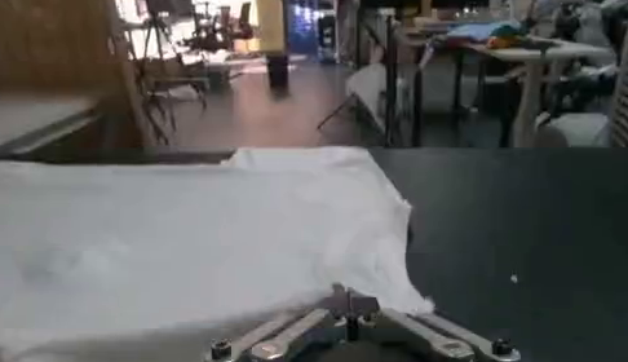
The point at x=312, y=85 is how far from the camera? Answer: approx. 17.5 ft
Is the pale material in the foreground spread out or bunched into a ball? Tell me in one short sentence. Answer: It is spread out across the dark surface.
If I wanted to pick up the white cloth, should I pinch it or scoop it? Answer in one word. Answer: Pinch
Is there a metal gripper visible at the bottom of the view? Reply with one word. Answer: Yes
